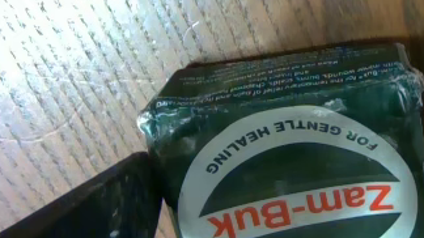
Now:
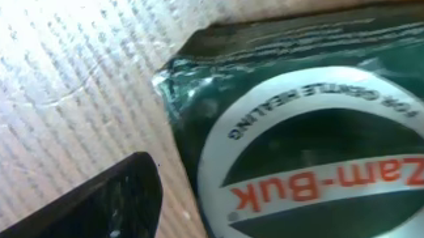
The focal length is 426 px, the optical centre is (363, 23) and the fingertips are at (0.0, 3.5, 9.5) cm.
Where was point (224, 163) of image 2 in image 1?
[202, 195]
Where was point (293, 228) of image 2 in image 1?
out of view
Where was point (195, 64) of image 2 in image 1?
[176, 105]
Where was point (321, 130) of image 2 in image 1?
[291, 162]
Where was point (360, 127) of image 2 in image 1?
[326, 159]
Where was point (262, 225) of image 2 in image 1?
out of view
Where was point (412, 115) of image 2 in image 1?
[374, 147]
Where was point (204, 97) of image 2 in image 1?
[184, 135]
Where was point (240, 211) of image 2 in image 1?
out of view
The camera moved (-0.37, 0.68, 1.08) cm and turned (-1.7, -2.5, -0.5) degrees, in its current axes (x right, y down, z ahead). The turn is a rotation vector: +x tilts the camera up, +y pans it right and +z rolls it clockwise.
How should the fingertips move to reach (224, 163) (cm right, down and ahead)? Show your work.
In image 1: (202, 195)
Lens distortion: small
Without the rotation = (202, 195) rotated by (1.7, 2.5, 0.5) degrees = (223, 177)
Parallax in y = 177 - 163 = 14 px
Pixels from centre = 177 - 23 = 154 px
Depth = (focal length * move down - pixels from centre * move ahead) / parallax = (426 * 0.68 - 154 * 1.08) / 14 = (289.68 - 166.32) / 14 = 123.36 / 14 = 8.8 cm
Right of the camera = (x - centre x) * depth / focal length = (224 - 363) * 8.8 / 426 = -2.9 cm
Down from the camera = (y - centre y) * depth / focal length = (163 - 23) * 8.8 / 426 = 2.9 cm
From the fingertips = (right, down, depth) - fingertips = (-2.9, 2.9, 8.8) - (0.0, 3.5, 9.5) = (-2.9, -0.6, -0.7) cm
Between the fingers? maybe
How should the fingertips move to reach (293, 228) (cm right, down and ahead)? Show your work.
In image 1: out of view, so can't triangulate
Estimated depth: about 9.6 cm
Right of the camera = (x - centre x) * depth / focal length = (293 - 363) * 9.6 / 426 = -1.6 cm
Down from the camera = (y - centre y) * depth / focal length = (228 - 23) * 9.6 / 426 = 4.6 cm
From the fingertips = (right, down, depth) - fingertips = (-1.6, 4.6, 9.6) - (0.0, 3.5, 9.5) = (-1.6, 1.1, 0.1) cm
Between the fingers? maybe
